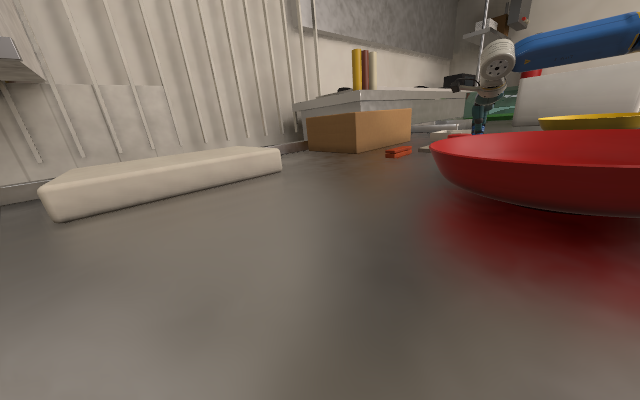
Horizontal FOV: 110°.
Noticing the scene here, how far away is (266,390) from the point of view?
101mm

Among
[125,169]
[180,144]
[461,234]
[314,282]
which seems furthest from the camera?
[180,144]

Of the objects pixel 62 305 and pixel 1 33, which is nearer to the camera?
pixel 62 305

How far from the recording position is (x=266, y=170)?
532 millimetres

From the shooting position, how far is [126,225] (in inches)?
12.21

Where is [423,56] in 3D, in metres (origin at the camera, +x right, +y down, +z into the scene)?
(1.264, -1.752, 2.738)

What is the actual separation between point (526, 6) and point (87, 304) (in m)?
3.788

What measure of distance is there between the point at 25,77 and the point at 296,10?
1431 mm

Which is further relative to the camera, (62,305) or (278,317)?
(62,305)

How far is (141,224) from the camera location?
309 millimetres

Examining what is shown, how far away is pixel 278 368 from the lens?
0.110 m

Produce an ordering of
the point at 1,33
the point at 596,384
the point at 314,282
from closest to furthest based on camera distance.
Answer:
the point at 596,384
the point at 314,282
the point at 1,33

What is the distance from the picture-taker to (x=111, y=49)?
1056 millimetres

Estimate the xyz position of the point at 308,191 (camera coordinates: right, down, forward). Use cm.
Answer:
(-2.0, -1.5, 38.7)

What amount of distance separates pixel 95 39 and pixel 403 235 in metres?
1.560

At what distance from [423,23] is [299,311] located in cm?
330.9

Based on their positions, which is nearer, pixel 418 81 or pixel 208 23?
pixel 208 23

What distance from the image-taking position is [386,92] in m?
1.221

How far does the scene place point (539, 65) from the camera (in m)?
0.520

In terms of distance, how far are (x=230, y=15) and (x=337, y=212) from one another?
5.361ft

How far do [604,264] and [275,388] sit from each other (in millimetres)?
231

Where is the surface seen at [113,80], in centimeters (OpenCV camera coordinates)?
(-99.5, -57.6, 108.1)

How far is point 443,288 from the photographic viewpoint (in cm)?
15.0
